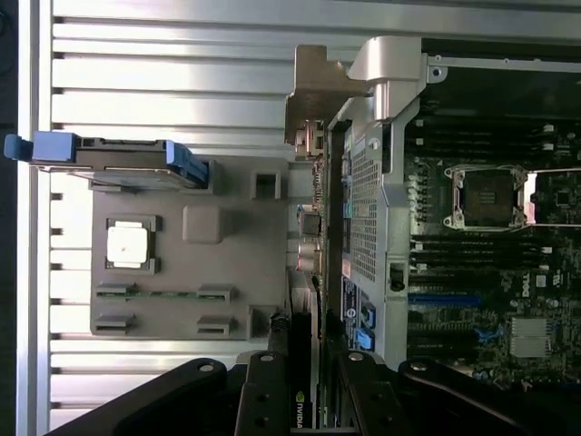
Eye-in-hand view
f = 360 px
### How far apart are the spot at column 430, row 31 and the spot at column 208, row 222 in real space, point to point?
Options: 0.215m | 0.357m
0.357m

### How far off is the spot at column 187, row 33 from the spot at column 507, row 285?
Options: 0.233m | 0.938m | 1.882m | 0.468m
0.468m

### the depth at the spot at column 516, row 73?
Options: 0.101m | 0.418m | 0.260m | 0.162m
0.260m

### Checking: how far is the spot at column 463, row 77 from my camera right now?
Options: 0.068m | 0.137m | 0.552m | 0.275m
0.275m

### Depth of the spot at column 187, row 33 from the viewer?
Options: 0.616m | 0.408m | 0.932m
0.408m

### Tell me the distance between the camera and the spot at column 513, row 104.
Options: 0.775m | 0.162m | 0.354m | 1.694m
0.354m

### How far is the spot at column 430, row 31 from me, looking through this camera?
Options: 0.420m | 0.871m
0.420m

